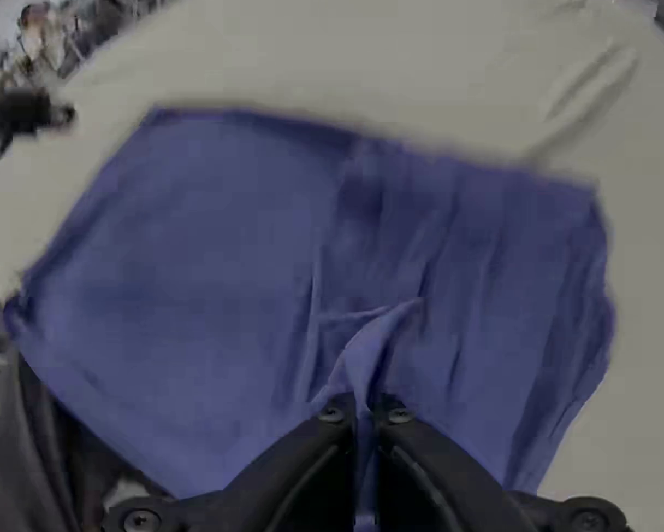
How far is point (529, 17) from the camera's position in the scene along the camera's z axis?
14.26 inches

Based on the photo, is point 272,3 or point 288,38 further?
point 272,3

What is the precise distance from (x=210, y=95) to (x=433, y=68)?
0.950 ft

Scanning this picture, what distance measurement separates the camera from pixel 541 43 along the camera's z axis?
0.315 metres

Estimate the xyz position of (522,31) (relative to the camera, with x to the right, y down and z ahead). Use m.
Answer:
(0.293, -0.375, 0.335)

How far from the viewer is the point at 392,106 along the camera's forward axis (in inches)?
11.06

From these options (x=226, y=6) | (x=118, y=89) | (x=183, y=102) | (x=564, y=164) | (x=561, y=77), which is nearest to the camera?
(x=564, y=164)

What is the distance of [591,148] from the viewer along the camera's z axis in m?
0.218

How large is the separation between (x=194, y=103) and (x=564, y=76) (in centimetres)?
49.3

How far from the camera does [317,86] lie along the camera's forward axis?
321mm

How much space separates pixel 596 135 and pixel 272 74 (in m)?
0.394

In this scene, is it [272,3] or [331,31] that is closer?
[331,31]

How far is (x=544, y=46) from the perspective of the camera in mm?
311

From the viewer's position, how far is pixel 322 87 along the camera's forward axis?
317mm

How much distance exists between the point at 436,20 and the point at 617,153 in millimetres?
347

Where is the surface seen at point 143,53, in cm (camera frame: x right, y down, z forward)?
(-47.8, -51.1, 55.7)

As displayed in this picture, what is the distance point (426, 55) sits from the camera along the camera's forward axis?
32.2 centimetres

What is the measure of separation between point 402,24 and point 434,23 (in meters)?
0.051

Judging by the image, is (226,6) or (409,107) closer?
(409,107)

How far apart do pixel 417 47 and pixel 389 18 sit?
0.129m

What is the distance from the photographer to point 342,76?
0.322 meters

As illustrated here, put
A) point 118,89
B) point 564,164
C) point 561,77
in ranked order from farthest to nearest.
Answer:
point 118,89 → point 561,77 → point 564,164

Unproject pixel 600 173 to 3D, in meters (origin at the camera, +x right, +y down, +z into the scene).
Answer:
(0.246, -0.086, 0.205)
